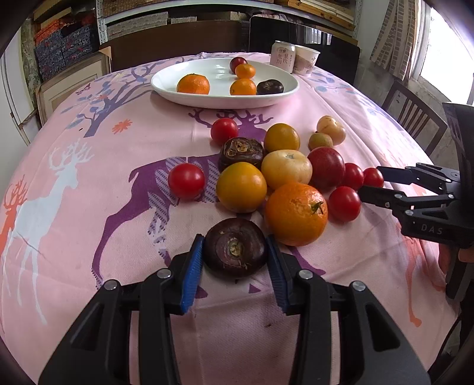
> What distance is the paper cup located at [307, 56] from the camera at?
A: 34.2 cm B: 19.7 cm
A
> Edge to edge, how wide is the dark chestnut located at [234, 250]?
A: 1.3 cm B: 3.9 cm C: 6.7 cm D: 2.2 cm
B
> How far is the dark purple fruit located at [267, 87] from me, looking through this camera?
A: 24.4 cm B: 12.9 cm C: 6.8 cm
A
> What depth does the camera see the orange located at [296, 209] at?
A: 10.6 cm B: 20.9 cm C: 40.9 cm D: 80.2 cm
A
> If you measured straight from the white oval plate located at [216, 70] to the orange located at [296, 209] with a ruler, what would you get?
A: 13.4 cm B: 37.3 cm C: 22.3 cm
B
